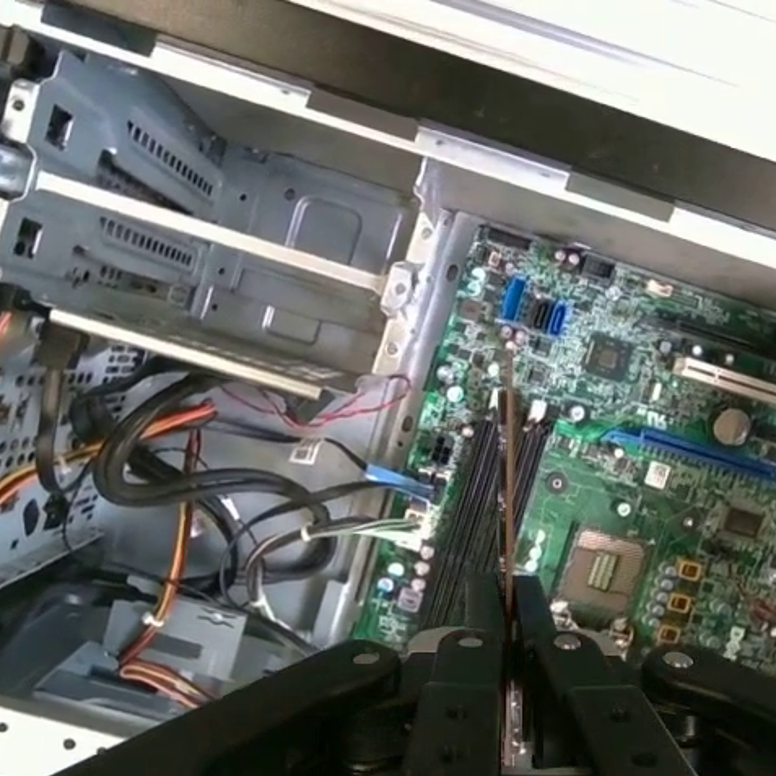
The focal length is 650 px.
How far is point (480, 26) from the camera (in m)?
0.349
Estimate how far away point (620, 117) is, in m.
0.177
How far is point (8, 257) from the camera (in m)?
0.193
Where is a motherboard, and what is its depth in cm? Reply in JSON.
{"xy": [697, 427], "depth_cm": 34.5}
